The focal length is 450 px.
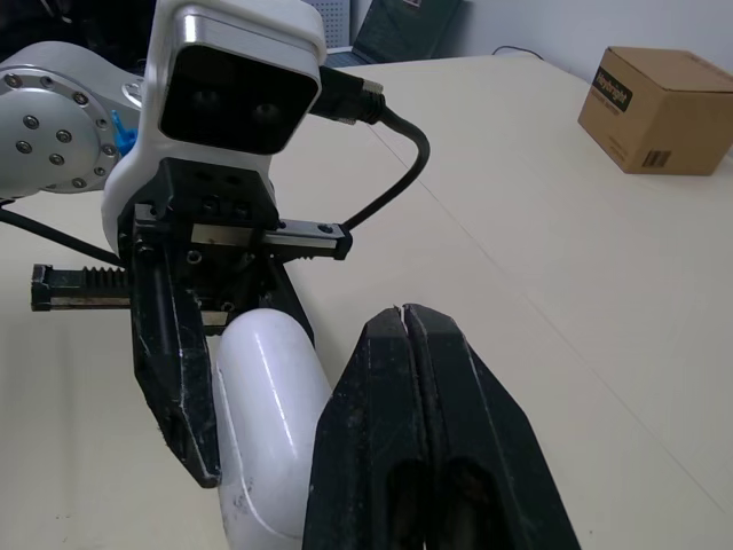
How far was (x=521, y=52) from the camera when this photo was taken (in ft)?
2.640

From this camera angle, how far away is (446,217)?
415mm

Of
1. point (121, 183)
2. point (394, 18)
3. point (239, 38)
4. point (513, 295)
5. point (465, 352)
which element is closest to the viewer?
point (465, 352)

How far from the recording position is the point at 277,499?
7.1 centimetres

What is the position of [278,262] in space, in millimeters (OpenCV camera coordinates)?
(-31, -6, 161)

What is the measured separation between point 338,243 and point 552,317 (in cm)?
21.9

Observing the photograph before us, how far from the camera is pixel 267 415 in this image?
0.261 feet

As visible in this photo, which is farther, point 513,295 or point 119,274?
point 513,295

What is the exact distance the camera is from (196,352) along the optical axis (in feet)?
0.345

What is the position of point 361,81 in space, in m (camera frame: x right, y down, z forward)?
(-0.002, -0.065, 0.147)

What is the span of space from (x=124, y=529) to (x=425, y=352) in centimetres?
20.9

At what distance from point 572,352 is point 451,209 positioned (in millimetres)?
176

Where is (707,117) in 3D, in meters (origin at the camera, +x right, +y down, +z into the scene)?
(0.349, -0.166, 0.453)

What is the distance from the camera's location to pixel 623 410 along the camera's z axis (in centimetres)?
27.4

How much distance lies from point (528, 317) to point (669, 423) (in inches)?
4.16

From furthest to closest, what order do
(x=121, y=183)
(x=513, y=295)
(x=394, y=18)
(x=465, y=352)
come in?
(x=394, y=18) → (x=513, y=295) → (x=121, y=183) → (x=465, y=352)

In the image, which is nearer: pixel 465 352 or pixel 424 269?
pixel 465 352

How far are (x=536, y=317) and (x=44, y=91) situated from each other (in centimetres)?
31.3

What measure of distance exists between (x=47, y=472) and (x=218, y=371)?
195 mm

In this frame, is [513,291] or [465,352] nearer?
[465,352]

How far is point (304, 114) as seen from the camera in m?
0.137

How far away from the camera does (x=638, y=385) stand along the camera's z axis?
0.289 metres

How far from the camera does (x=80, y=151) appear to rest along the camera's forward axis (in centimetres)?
19.4
